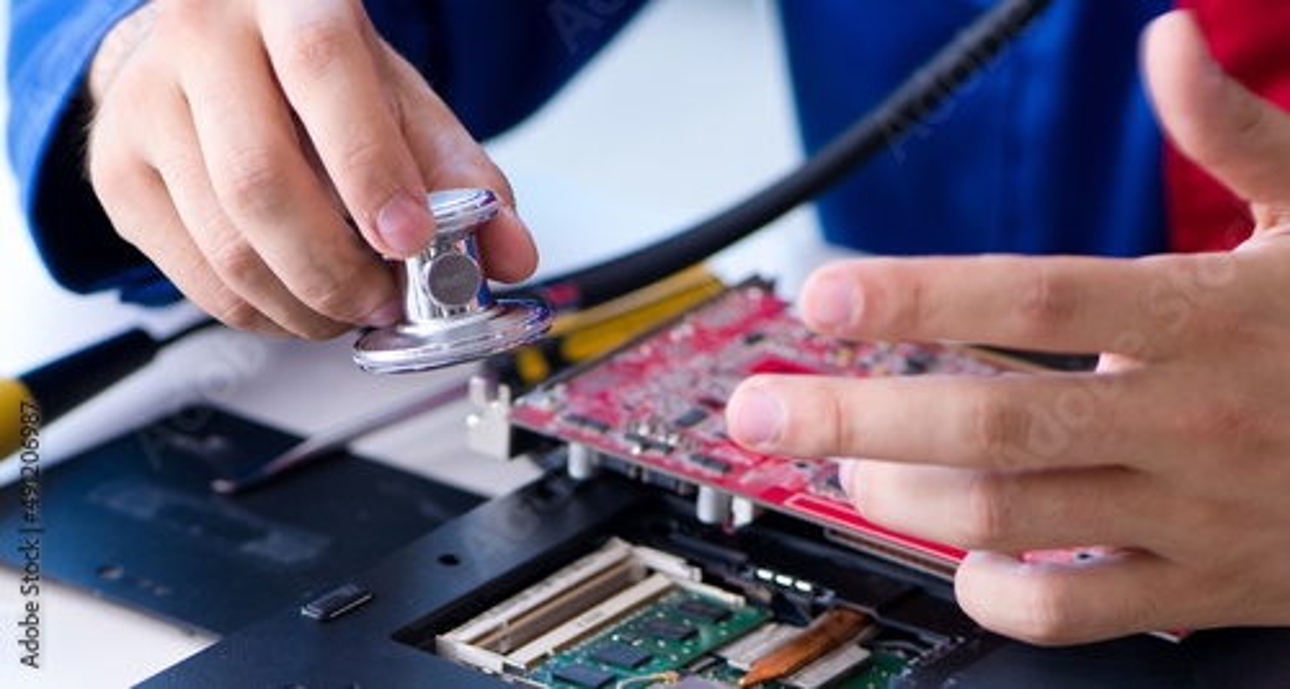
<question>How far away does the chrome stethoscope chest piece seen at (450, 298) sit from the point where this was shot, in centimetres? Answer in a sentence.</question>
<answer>The chrome stethoscope chest piece seen at (450, 298) appears at a camera distance of 66.8 cm.</answer>
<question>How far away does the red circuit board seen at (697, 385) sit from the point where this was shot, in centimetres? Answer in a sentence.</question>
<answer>The red circuit board seen at (697, 385) appears at a camera distance of 77.7 cm.</answer>
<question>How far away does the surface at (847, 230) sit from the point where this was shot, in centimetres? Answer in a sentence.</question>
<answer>The surface at (847, 230) appears at a camera distance of 101.8 cm.</answer>
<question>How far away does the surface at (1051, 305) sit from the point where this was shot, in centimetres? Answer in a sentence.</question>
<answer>The surface at (1051, 305) appears at a camera distance of 60.9 cm.</answer>
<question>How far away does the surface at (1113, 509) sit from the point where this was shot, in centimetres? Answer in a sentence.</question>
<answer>The surface at (1113, 509) appears at a camera distance of 64.3 cm.</answer>
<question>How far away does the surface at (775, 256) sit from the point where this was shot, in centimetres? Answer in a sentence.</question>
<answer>The surface at (775, 256) appears at a camera distance of 96.8 cm.</answer>
